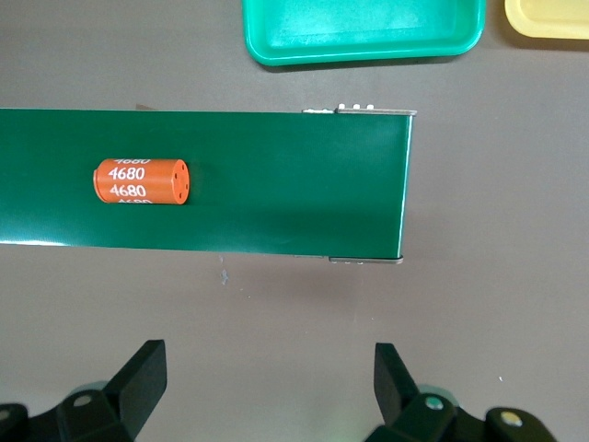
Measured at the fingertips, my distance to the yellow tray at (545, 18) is 45 cm.
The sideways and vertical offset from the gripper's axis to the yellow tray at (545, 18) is 28 cm right and 25 cm up.
